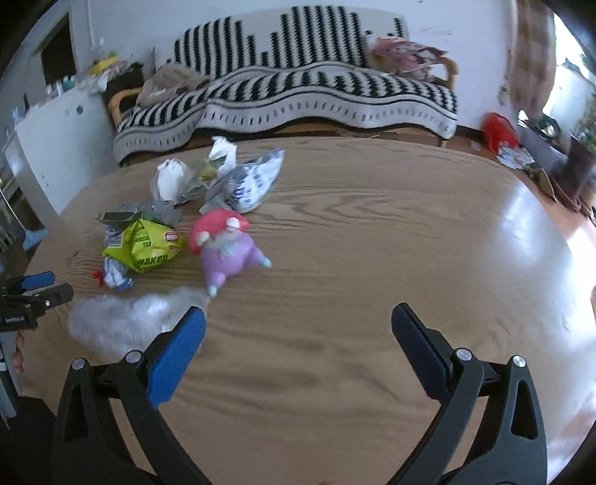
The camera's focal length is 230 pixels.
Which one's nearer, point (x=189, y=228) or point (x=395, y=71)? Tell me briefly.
Of point (x=189, y=228) and point (x=395, y=71), the one in front from the camera's view is point (x=189, y=228).
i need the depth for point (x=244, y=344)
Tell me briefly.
Along the camera's viewing axis, point (x=244, y=344) is 0.167 m out.
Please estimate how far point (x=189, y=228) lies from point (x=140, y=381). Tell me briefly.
The distance of point (x=189, y=228) from point (x=140, y=381) is about 0.231 m.
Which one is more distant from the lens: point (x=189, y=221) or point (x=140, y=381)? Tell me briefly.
From the camera's viewpoint, the farther of point (x=189, y=221) and point (x=140, y=381) is point (x=189, y=221).
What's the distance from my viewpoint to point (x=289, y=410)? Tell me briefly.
Measured from the camera, point (x=289, y=410) is 0.132 m away.
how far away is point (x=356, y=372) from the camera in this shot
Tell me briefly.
The distance between the lens and point (x=356, y=372) is 0.147 m.
